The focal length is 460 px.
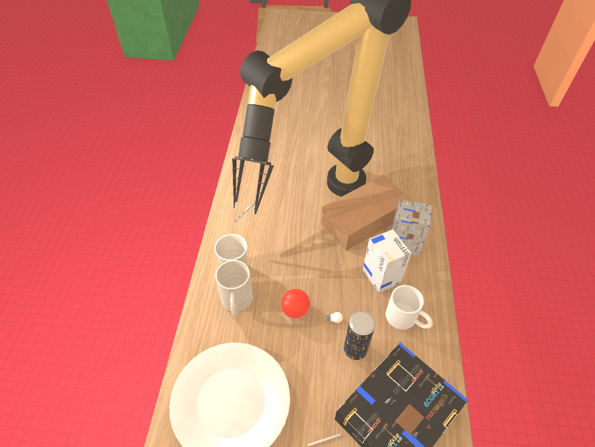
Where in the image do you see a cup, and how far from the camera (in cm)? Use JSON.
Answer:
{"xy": [231, 248], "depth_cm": 114.0}

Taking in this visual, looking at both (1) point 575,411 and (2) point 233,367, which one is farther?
(1) point 575,411

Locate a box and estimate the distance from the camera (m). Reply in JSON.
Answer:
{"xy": [362, 211], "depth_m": 1.196}

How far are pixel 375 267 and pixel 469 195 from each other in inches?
62.74

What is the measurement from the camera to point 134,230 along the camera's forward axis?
7.560ft

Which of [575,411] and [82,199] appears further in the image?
[82,199]

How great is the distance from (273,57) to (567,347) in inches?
68.58

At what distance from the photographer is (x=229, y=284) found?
1.119 meters

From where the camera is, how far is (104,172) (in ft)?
8.383

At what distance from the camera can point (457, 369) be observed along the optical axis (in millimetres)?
1004

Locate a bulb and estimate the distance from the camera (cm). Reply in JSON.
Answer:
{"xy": [334, 317], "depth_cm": 105.6}

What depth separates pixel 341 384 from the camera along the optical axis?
0.982 metres

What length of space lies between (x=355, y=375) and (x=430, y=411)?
0.559ft

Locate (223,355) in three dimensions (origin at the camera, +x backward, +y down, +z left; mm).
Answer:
(-1006, 289, 162)

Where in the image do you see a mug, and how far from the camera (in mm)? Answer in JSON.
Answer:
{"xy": [407, 303], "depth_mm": 1096}

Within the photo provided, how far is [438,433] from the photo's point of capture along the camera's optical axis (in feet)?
2.840

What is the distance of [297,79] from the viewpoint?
5.481ft

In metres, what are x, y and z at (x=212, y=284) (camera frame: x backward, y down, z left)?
(-1.132, 0.151, 0.210)

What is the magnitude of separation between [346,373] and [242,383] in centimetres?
22.5

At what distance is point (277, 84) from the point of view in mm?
1055
